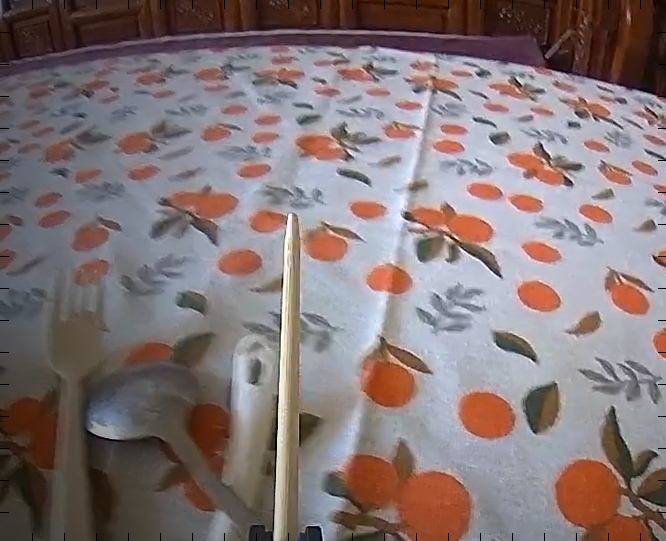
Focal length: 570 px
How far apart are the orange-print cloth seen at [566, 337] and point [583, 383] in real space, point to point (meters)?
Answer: 0.026 metres.
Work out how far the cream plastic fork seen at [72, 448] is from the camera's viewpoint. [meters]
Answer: 0.175 metres.
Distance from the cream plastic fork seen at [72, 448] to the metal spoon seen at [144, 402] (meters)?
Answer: 0.032 metres.
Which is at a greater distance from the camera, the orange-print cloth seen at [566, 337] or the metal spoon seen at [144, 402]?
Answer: The orange-print cloth.
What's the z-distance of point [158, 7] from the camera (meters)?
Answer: 1.236 metres.
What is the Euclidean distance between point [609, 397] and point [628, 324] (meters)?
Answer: 0.051 metres.
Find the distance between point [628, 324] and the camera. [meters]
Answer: 0.236 metres.
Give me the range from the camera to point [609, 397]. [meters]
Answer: 0.201 metres.
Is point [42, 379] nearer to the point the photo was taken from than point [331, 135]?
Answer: Yes.
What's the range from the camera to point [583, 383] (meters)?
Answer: 0.206 metres.
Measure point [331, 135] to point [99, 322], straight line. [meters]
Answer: 0.218 metres.
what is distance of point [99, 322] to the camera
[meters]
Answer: 0.238 metres.
